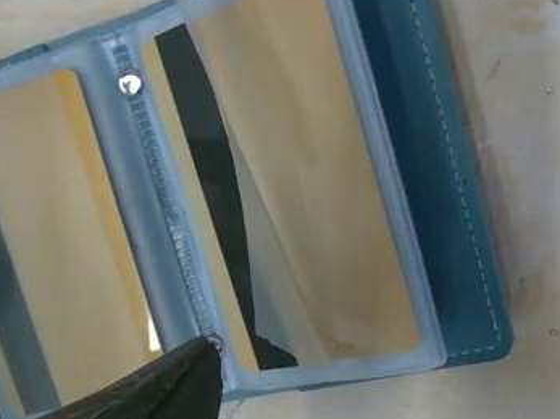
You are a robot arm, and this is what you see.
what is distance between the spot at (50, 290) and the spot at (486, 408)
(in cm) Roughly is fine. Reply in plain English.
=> The direct distance between the spot at (50, 290) and the spot at (486, 408) works out to 12 cm.
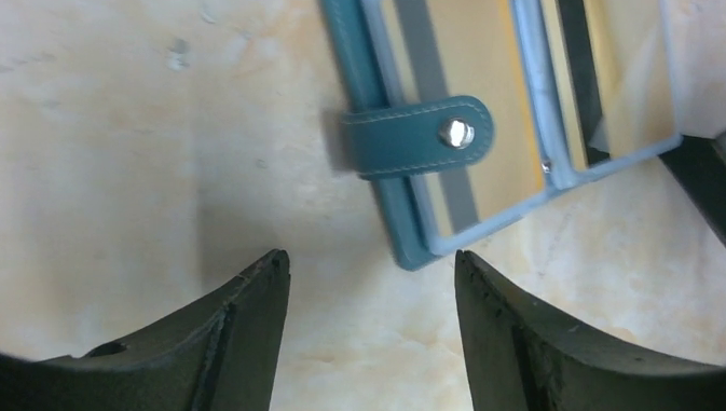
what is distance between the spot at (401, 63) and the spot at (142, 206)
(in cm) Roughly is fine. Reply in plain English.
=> The direct distance between the spot at (401, 63) and the spot at (142, 206) works out to 9 cm.
